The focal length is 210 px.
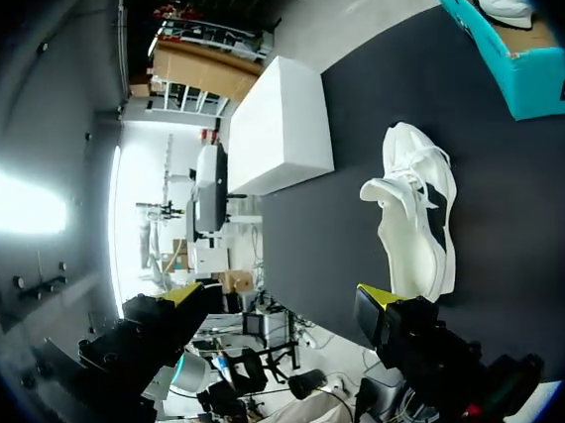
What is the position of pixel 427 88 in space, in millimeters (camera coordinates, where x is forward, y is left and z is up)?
(259, -259, 220)

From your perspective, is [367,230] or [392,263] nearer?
[392,263]

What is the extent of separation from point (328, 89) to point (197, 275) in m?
4.260

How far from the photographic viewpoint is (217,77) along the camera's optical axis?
2.693 m

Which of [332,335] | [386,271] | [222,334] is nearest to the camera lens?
[386,271]

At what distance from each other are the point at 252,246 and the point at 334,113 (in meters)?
2.550

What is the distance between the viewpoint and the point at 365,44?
0.360 metres

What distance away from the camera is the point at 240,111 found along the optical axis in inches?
25.53

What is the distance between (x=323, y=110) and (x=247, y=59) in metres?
3.119

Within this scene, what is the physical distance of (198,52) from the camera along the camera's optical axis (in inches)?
88.45

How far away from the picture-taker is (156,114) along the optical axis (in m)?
3.796

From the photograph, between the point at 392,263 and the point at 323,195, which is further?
the point at 323,195

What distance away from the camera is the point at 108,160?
3286mm

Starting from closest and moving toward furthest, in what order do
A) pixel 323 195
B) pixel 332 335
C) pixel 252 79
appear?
pixel 323 195 → pixel 332 335 → pixel 252 79

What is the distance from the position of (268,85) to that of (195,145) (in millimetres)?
4432

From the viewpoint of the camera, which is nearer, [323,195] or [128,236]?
[323,195]

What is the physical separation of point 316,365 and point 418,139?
79.58 inches

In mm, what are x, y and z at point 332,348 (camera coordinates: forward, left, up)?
(1413, -410, -1113)

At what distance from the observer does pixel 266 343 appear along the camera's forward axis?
171.3 centimetres

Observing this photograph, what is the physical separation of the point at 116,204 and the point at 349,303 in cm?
475.9

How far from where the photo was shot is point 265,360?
219.2 centimetres

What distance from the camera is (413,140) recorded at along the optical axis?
0.254m

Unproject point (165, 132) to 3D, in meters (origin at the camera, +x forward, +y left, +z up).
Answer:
(3.957, 2.639, 1.794)
